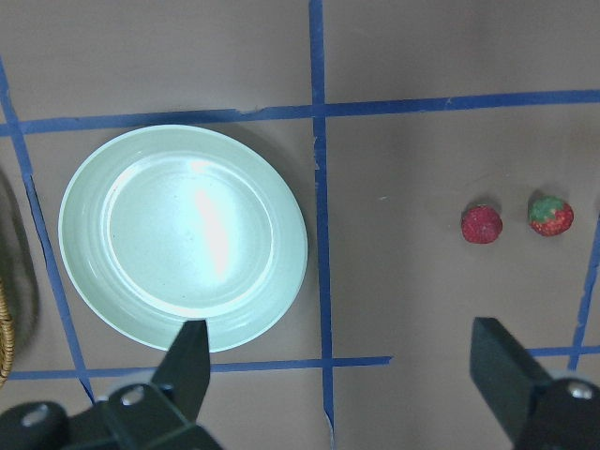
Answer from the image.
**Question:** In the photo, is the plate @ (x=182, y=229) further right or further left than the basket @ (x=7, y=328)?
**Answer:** right

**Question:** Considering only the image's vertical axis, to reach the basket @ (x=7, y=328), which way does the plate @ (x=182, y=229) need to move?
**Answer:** down

